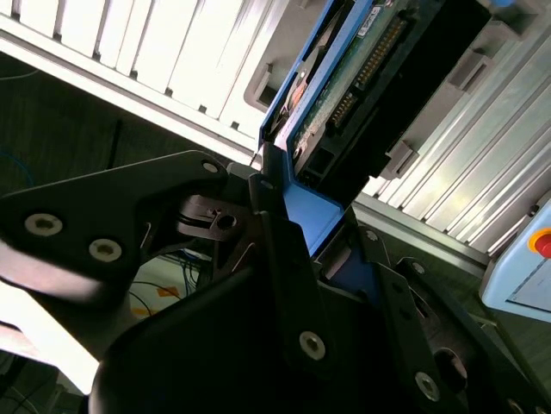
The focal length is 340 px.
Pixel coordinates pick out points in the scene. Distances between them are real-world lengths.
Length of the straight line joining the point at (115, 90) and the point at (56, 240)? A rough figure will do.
It's about 14 inches.

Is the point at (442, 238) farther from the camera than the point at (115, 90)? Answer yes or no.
Yes.

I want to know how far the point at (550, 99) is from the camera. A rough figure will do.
15 inches or so.

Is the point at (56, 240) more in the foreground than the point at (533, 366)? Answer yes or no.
Yes.

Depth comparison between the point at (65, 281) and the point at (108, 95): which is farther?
That would be the point at (108, 95).

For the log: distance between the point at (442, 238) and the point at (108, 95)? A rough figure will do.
I get 18 inches.

